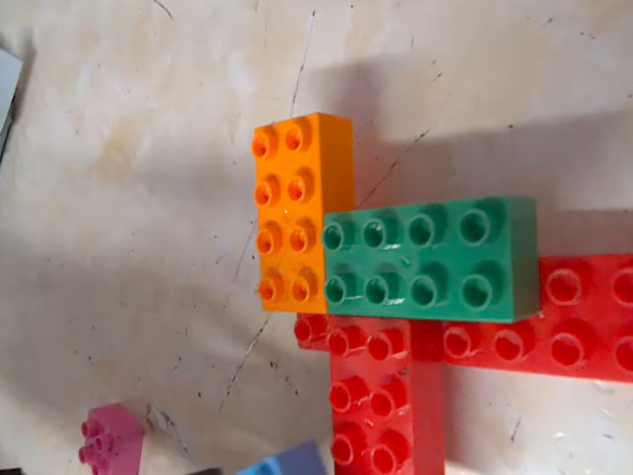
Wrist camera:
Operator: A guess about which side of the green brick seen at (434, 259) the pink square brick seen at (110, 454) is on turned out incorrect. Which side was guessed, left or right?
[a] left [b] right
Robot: [b] right
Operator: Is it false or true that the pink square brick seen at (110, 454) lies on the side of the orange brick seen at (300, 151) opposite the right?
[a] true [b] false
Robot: [a] true
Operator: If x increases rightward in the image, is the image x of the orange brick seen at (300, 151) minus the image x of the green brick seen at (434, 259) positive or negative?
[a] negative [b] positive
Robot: [a] negative
